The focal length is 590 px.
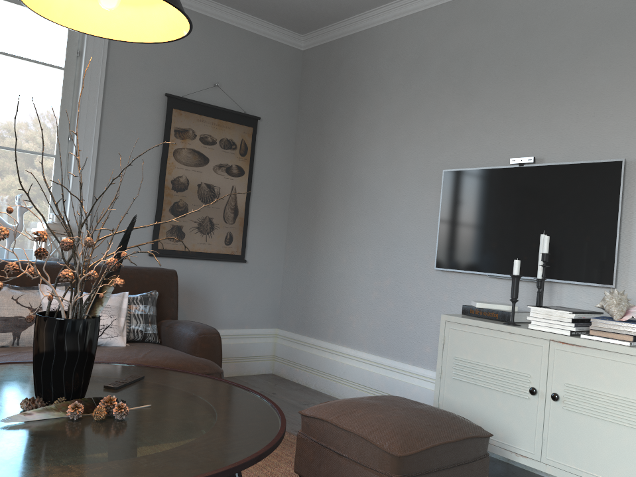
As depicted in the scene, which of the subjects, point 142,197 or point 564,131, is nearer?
point 564,131

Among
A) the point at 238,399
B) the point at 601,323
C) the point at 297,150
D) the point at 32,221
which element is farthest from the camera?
the point at 297,150

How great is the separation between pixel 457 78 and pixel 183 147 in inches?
75.7

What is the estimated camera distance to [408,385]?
12.0ft

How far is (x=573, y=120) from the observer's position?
301 cm

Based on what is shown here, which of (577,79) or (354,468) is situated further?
(577,79)

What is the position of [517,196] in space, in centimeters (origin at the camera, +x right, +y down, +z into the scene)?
(108, -23, 318)

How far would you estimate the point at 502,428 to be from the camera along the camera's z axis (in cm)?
260

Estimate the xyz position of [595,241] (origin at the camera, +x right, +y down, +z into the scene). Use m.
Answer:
(1.33, 0.01, 2.84)

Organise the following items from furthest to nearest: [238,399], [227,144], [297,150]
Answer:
[297,150]
[227,144]
[238,399]

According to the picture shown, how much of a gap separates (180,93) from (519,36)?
2.29 m

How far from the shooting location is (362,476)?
2.00 m

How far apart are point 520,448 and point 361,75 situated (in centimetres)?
277

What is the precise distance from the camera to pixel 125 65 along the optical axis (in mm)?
3912

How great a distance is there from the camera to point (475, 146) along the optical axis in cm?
346

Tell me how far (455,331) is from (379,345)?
1151 millimetres

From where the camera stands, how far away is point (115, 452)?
4.61ft

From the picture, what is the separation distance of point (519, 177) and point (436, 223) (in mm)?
625

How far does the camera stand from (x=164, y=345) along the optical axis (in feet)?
10.8

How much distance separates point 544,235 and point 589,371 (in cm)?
72

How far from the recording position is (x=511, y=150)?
3.27 meters

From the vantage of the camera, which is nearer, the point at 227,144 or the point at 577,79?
the point at 577,79

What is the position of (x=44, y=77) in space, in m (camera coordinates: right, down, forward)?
(-1.70, -1.00, 3.63)
